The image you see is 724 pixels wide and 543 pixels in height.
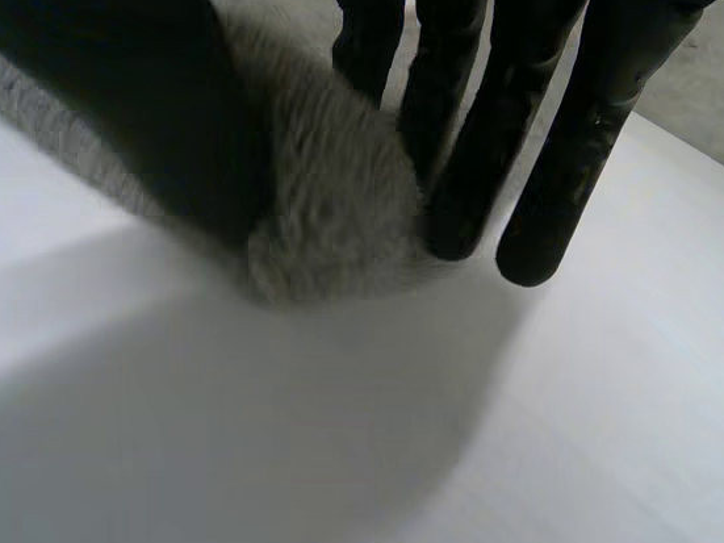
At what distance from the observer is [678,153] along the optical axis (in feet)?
1.648

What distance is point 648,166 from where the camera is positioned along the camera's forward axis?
453 millimetres

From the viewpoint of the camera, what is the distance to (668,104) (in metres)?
0.540

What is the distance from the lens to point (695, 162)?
49.9 cm
